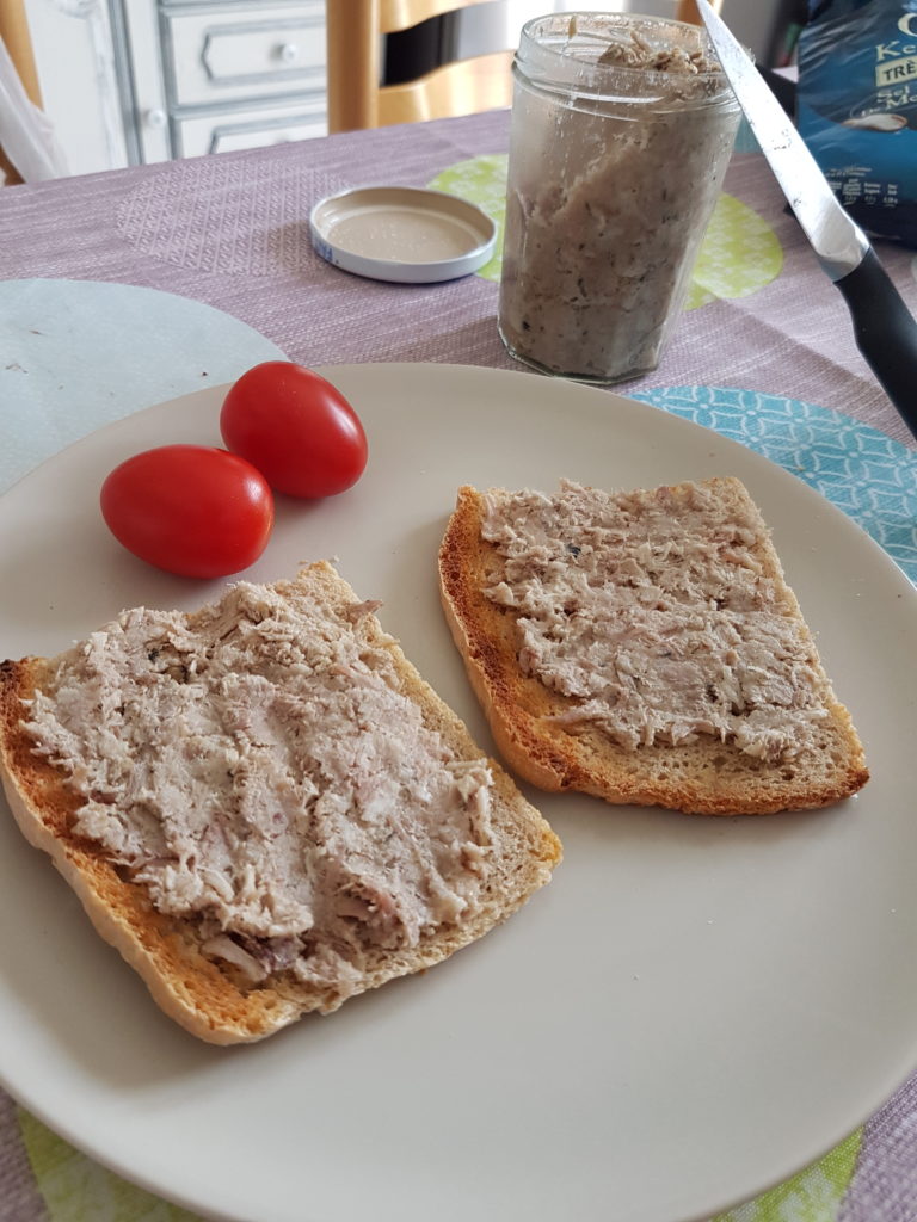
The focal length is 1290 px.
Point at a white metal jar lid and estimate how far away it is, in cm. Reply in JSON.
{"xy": [402, 235], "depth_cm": 44.8}
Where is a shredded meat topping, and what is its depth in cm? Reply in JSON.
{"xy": [266, 782], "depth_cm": 25.5}
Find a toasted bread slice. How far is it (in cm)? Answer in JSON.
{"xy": [645, 650], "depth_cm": 29.0}
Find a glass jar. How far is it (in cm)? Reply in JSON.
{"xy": [608, 190], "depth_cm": 34.2}
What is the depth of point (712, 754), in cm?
28.0
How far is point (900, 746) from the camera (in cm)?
28.6
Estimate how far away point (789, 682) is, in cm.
28.8
